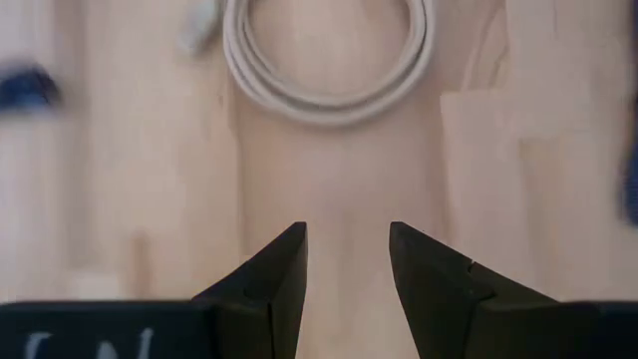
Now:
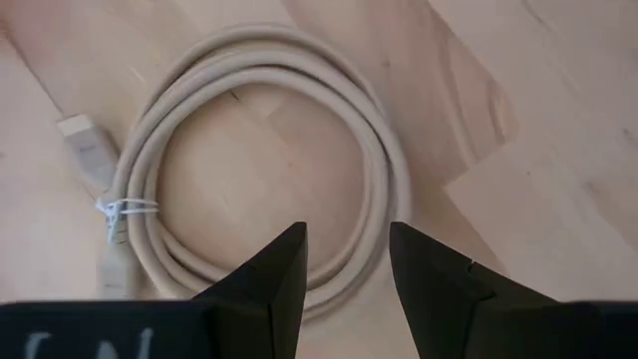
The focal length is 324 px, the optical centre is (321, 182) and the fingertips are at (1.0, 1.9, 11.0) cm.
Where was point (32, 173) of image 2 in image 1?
out of view
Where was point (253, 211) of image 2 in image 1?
[316, 38]
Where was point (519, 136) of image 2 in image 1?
[504, 89]
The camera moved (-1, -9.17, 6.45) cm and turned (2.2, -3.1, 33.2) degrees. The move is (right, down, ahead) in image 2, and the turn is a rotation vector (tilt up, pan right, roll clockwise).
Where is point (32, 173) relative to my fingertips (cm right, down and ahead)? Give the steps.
Match in image 1: out of view, so can't triangulate
Estimated depth ≈ 18.8 cm
Right of the camera ≈ -17.0 cm
Down from the camera ≈ -0.6 cm
Offset = (right, down, depth) − fingertips = (-17.0, -0.6, 18.8) − (1.0, 1.9, 11.0) = (-18.0, -2.5, 7.8) cm
Is that point where the fingertips would close? no
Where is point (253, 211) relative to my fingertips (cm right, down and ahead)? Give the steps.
Match in image 1: (316, 38)
Lens distortion: small
Corrected for the turn = (316, 38) rotated by (-2.2, 3.1, -33.2) degrees = (260, 73)
Shift in y = 73 − 211 = -138 px
Pixels from centre = 73 − 182 = -109 px
Depth = (focal length × move down − pixels from centre × move ahead) / shift = (324 × (-9.17) − (-109) × 6.45) / (-138) = (-2971.08 − (-703.05)) / (-138) = -2268.03 / (-138) = 16.4 cm
Right of the camera = (x − centre x) × depth / focal length = (253 − 321) × 16.4 / 324 = -3.4 cm
Down from the camera = (y − centre y) × depth / focal length = (211 − 182) × 16.4 / 324 = 1.5 cm
Offset = (right, down, depth) − fingertips = (-3.4, 1.5, 16.4) − (1.0, 1.9, 11.0) = (-4.4, -0.4, 5.4) cm
Is that point where the fingertips would close? no
